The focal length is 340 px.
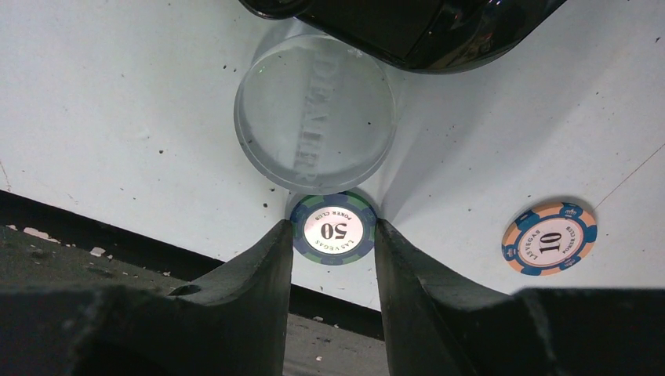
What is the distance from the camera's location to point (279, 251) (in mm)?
106

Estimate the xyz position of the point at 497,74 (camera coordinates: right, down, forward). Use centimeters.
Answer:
(5.7, -4.0, 11.7)

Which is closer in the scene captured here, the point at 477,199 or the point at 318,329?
the point at 477,199

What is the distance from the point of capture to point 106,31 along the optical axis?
0.112m

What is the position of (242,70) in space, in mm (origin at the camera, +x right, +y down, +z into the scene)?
(-32, -42, 118)

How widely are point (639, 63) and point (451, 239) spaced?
0.092 m

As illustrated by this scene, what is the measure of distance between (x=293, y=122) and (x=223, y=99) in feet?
0.088

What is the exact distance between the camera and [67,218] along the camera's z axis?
0.152 metres

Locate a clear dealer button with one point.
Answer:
(316, 113)

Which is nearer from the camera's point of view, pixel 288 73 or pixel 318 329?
pixel 288 73

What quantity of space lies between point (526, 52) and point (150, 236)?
17.1cm

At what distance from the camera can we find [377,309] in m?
0.180

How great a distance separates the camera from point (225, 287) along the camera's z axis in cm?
7.7

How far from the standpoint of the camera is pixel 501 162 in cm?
13.4

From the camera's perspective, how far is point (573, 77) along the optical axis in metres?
0.117

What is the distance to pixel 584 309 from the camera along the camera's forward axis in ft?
0.109

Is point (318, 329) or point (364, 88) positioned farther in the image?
point (318, 329)

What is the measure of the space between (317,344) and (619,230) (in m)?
0.159
